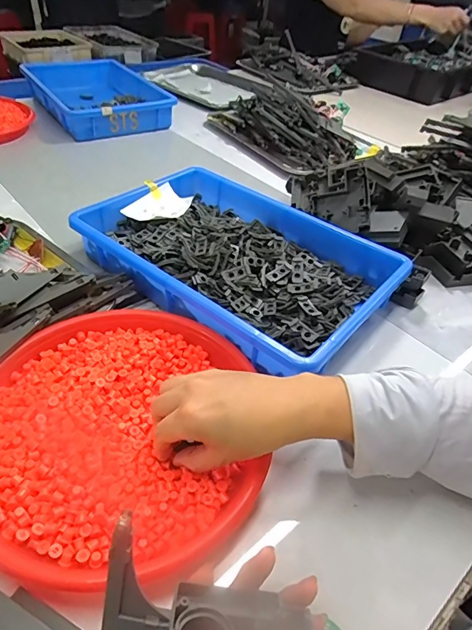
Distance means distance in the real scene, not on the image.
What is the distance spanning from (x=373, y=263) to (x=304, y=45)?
196.7cm

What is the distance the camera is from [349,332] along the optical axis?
419 mm

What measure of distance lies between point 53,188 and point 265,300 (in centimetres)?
44.9

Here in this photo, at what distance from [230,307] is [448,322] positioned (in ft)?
0.919

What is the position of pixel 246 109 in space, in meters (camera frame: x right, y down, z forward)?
(0.023, -0.454, 0.919)

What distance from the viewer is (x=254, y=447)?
29.4 centimetres

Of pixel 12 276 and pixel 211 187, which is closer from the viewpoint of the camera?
pixel 12 276

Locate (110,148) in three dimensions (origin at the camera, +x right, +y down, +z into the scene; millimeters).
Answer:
(-257, -341, 840)

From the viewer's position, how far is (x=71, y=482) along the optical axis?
0.309 m

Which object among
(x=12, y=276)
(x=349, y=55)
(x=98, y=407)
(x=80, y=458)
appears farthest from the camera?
(x=349, y=55)

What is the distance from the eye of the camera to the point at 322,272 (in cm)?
53.3

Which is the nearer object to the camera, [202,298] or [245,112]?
[202,298]

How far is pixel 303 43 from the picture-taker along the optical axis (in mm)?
2047

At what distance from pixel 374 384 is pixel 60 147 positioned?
77.8cm

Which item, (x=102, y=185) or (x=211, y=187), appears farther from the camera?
(x=102, y=185)

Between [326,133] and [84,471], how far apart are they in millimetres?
745

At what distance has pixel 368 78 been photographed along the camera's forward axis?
1.377m

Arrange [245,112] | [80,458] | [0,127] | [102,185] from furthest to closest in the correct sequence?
[245,112] > [0,127] > [102,185] > [80,458]

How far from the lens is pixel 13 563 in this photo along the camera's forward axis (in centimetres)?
25.2

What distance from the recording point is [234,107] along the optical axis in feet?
3.351

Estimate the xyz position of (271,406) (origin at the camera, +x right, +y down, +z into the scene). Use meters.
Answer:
(0.025, 0.065, 0.295)

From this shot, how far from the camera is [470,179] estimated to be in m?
0.761

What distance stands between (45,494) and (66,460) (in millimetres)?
28
